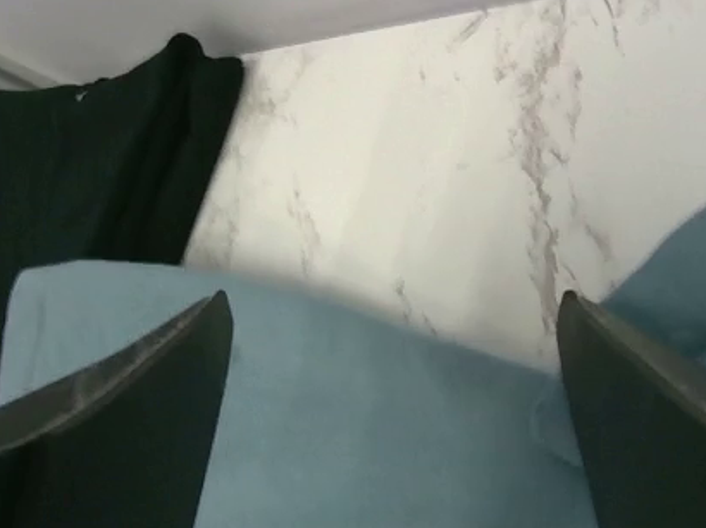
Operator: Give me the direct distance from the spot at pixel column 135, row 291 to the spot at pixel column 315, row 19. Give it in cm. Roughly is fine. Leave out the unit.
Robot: 14
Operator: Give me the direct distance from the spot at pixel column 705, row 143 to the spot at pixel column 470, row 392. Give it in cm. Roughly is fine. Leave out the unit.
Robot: 8
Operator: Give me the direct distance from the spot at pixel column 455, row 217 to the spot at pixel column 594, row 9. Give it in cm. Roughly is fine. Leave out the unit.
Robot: 7
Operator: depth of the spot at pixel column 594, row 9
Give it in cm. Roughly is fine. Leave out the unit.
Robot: 18
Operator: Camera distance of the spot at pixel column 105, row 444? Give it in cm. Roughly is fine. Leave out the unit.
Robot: 9
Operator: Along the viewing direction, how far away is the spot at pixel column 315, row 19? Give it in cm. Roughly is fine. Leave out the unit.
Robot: 29
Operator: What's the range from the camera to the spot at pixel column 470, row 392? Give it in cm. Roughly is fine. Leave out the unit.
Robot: 17
